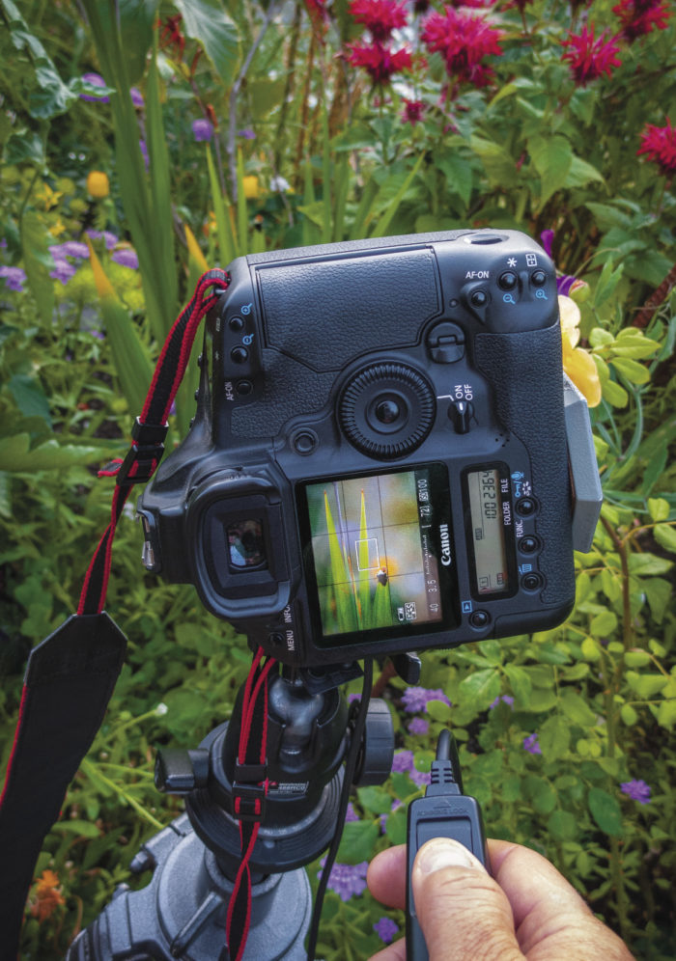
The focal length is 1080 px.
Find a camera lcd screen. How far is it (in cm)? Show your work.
Position in the image: (381, 551)
Endpoints: (374, 638), (389, 472)
Span in the image = √((389 − 374)² + (638 − 472)²) = 167 px
Actual span ≈ 6.2 cm
Depth = focal length × actual span / span in the image = 1080 × 6.2 / 167 = 40.1 cm
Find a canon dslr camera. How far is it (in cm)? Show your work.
Position in the image: (381, 450)
Endpoints: (223, 616), (551, 264)
Span in the image = √((551 − 223)² + (616 − 264)²) = 481 px
Actual span ≈ 17.7 cm
Depth = focal length × actual span / span in the image = 1080 × 17.7 / 481 = 39.7 cm
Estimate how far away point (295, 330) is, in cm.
38.9
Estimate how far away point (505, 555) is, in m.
0.42
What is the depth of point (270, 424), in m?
0.39
